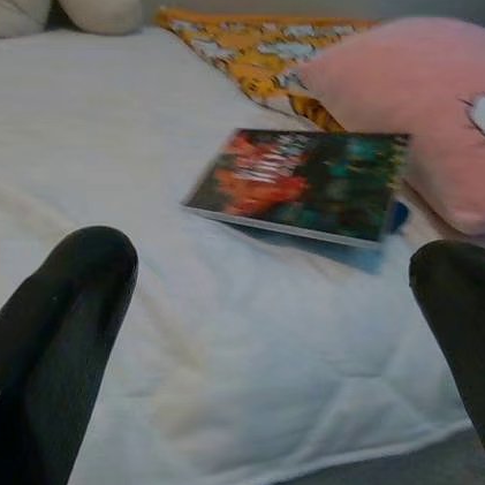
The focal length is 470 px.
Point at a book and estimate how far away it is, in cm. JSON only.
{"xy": [302, 182], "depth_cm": 46.8}
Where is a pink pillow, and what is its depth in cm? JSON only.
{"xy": [465, 118], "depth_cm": 47.0}
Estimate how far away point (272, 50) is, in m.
1.08
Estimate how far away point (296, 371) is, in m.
0.35
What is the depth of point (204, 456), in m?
0.30
